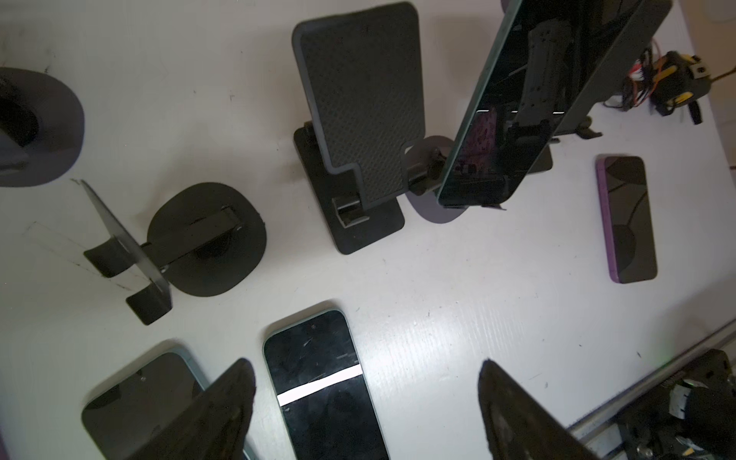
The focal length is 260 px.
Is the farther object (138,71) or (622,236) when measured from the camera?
(622,236)

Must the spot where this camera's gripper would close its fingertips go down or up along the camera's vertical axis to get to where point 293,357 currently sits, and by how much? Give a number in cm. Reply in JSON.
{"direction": "down", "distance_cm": 4.8}

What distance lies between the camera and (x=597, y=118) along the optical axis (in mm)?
332

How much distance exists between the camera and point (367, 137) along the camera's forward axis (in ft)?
0.48

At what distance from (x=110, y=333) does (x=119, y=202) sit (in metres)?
0.09

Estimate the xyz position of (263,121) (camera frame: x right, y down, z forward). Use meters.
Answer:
(-0.094, -0.090, 0.230)

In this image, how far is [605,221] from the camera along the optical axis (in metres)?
0.31

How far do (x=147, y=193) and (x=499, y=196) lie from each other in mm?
283

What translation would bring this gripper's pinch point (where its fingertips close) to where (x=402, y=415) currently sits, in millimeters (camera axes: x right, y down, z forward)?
(33, 110, 143)

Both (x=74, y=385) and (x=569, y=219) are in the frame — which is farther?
(x=569, y=219)

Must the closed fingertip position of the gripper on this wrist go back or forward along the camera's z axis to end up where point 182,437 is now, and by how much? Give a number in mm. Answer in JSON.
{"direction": "back", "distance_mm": 33}

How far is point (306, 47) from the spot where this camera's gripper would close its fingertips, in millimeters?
133

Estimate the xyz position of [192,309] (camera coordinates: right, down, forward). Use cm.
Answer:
(-13.9, 6.0, 20.4)

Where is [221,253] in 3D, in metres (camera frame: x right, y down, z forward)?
(-0.119, 0.019, 0.209)

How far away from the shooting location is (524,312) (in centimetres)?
27.8

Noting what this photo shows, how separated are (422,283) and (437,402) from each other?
0.11m

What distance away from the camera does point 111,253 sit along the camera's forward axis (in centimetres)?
16.5

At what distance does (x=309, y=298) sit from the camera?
0.23m

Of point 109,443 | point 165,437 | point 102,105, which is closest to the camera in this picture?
point 165,437

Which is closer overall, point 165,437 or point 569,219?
point 165,437

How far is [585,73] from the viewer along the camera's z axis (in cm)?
15.1

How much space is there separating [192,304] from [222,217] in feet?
0.23

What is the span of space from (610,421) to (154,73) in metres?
0.56

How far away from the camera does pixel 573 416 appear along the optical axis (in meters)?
0.28

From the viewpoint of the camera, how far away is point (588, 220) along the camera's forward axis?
0.31 meters

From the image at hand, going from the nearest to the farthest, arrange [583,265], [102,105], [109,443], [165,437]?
1. [165,437]
2. [109,443]
3. [102,105]
4. [583,265]

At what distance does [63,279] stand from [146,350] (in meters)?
0.07
